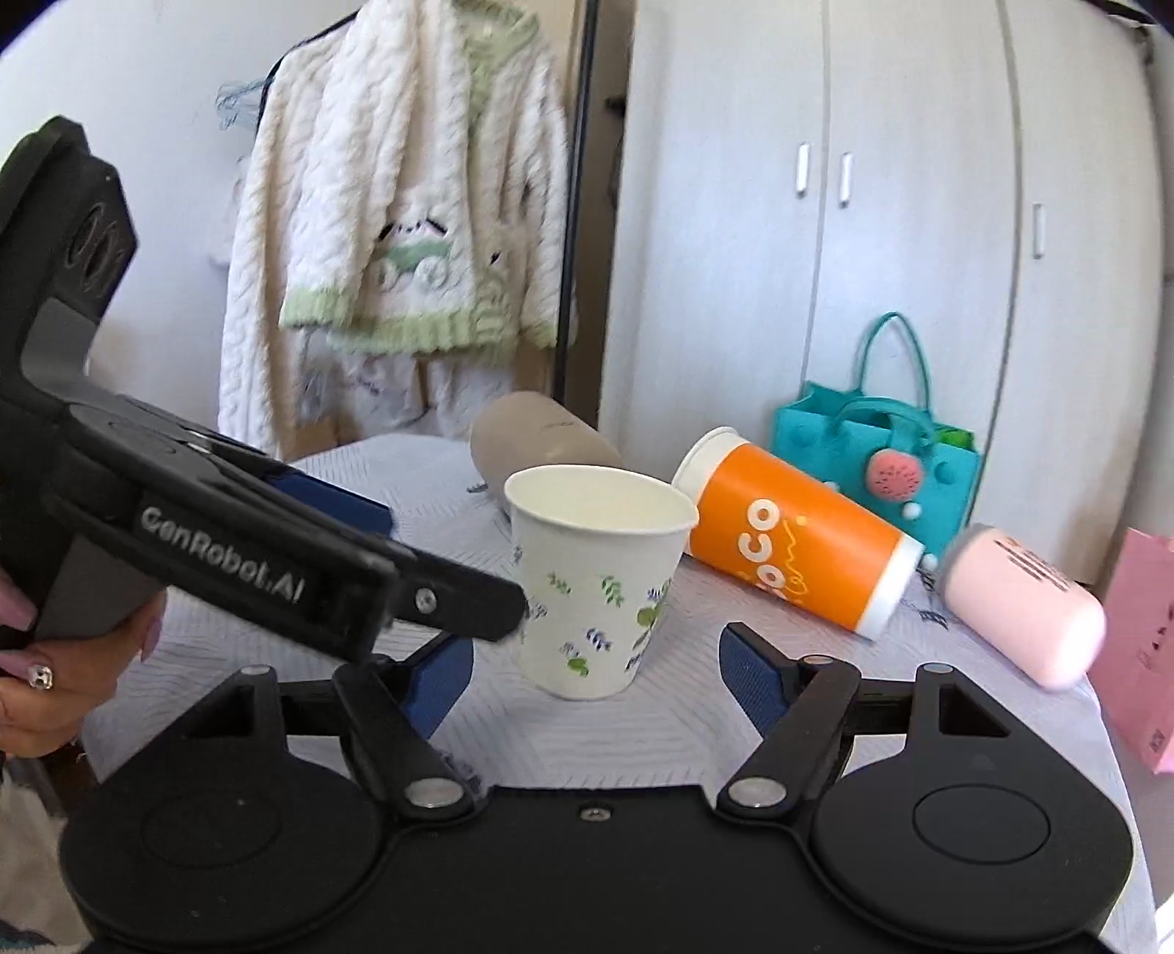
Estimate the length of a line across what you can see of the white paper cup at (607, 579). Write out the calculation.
True size ≈ 9.2 cm
Edge pixels: (599, 467), (616, 692)
Size in the image = √((616 − 599)² + (692 − 467)²) = 226 px
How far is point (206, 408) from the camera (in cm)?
117.9
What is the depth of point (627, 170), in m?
0.81
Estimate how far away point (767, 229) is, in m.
0.77
